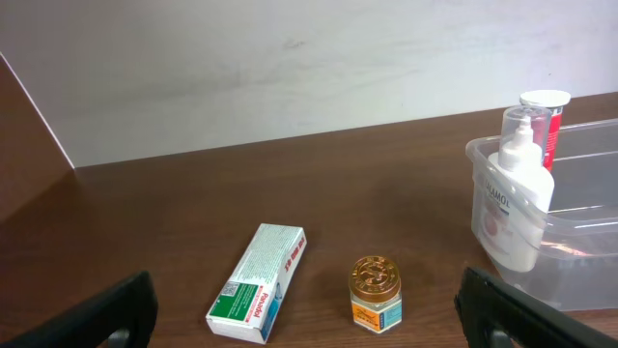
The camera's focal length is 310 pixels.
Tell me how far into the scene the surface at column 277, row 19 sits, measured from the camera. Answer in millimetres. Around 529 mm.
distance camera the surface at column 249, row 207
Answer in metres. Roughly 0.439 m.
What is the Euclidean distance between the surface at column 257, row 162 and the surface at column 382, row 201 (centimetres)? 24.7 cm or so.
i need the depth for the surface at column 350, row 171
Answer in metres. It's 0.478 m away.
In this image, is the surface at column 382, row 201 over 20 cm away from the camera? Yep.
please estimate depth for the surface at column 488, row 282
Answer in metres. That's 0.081 m.
